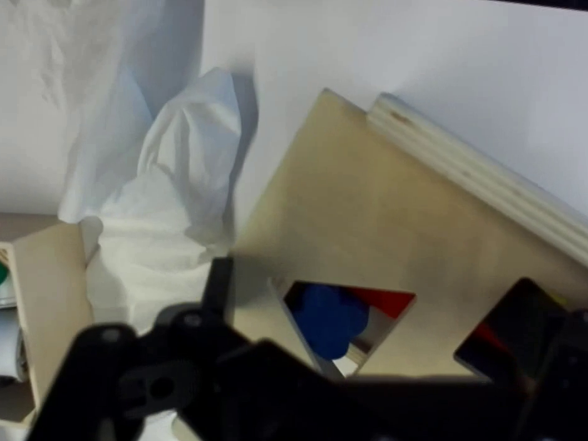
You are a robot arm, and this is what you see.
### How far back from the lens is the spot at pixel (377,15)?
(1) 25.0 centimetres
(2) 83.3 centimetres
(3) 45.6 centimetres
(1)

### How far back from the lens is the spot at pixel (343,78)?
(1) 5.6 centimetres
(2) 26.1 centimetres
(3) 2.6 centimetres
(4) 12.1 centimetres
(2)

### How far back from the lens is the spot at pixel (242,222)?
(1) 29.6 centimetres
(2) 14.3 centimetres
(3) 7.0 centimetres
(1)

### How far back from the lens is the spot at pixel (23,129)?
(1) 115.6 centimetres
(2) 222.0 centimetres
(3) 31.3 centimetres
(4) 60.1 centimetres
(3)

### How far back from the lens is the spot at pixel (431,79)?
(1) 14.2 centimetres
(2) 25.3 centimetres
(2)

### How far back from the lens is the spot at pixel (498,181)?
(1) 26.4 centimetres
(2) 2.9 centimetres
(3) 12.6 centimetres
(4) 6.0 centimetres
(3)

